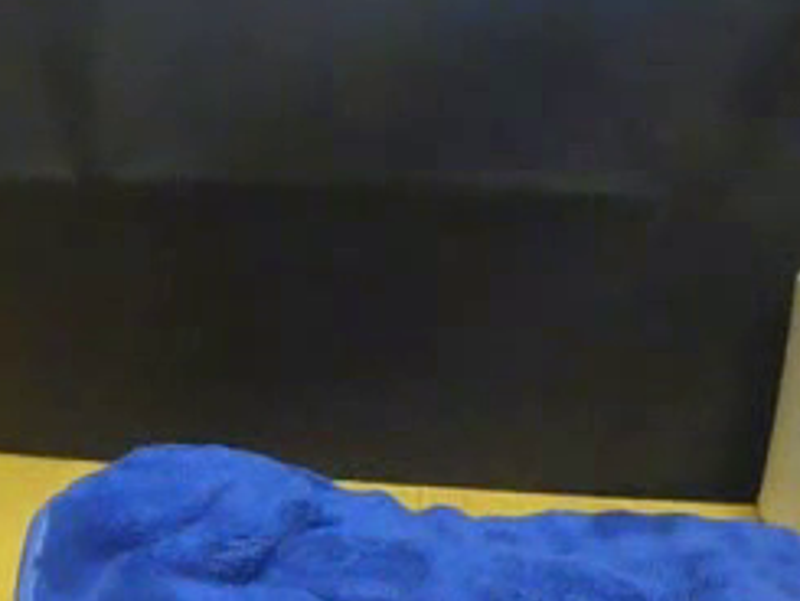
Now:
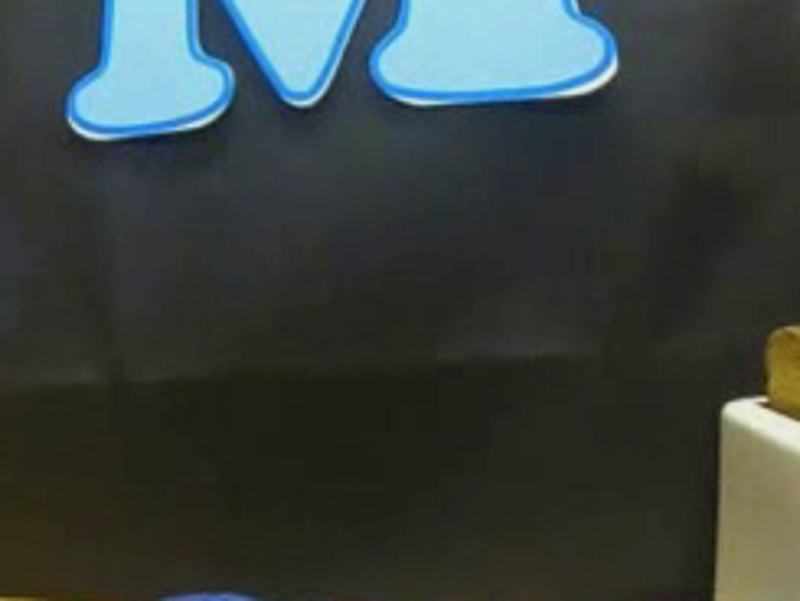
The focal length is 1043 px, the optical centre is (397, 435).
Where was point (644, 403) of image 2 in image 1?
[703, 265]
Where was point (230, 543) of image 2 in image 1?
[204, 387]
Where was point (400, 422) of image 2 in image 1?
[426, 259]
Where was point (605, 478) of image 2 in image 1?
[651, 344]
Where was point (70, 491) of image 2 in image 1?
[8, 318]
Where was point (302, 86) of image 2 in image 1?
out of view
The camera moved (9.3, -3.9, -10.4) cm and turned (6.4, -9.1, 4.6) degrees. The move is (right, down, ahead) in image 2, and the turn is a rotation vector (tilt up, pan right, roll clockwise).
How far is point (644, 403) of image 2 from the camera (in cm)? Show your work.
In image 1: (703, 265)
Lens distortion: too large to triangulate
Estimated depth ≈ 61.9 cm
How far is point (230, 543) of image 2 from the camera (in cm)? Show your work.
In image 1: (204, 387)
Lens distortion: too large to triangulate
Estimated depth ≈ 67.4 cm
